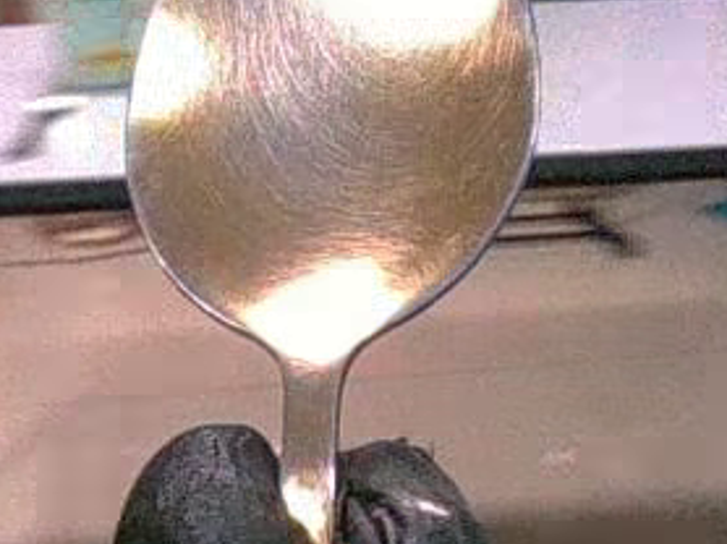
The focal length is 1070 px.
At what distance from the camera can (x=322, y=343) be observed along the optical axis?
0.108 meters

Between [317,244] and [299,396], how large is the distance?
0.017 metres

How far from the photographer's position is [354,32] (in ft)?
0.390

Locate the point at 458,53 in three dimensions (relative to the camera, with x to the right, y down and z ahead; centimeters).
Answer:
(1.0, -2.3, 11.8)

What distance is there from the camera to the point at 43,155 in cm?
69.1

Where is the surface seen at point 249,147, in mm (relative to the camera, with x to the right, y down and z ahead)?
(-12, -13, 116)

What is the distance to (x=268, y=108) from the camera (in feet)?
0.384

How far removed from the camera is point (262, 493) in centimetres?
8.6

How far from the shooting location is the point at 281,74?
0.387ft

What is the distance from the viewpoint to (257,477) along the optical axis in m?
0.088

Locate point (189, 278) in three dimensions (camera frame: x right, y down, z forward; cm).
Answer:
(-1.8, 0.1, 11.2)

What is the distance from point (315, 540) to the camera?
88 mm

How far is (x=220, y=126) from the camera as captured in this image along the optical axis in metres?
0.117
